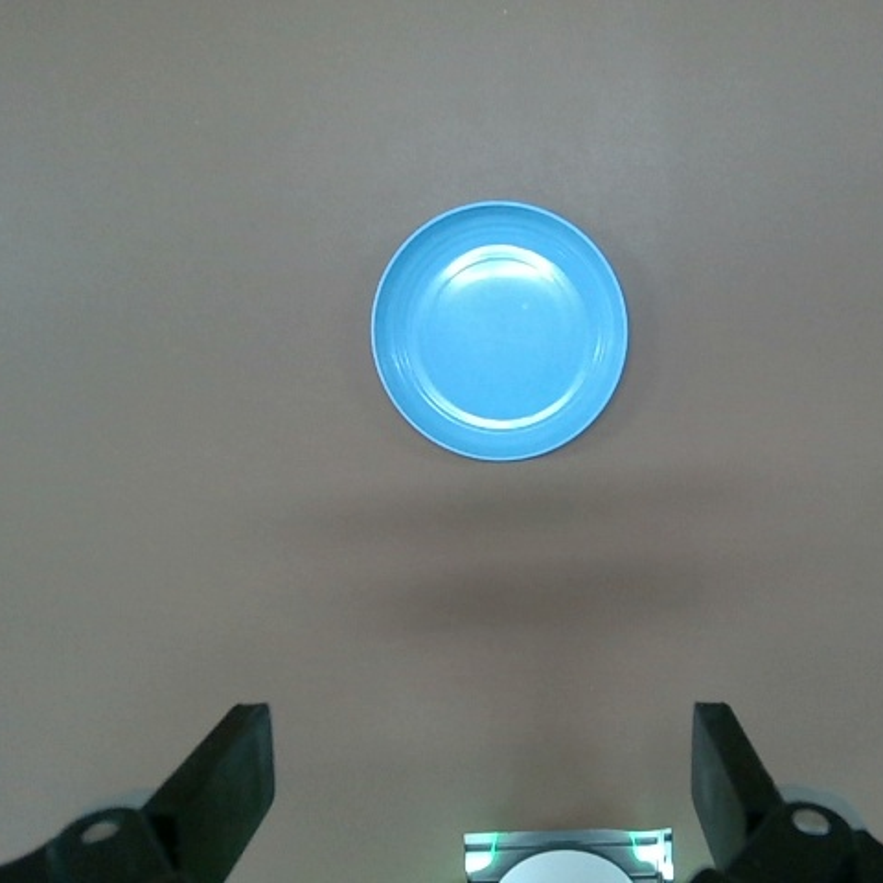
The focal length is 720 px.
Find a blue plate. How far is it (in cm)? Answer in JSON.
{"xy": [497, 308], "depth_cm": 56.2}
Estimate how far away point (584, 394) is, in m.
0.568
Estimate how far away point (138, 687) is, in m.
0.635
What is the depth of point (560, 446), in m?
0.590
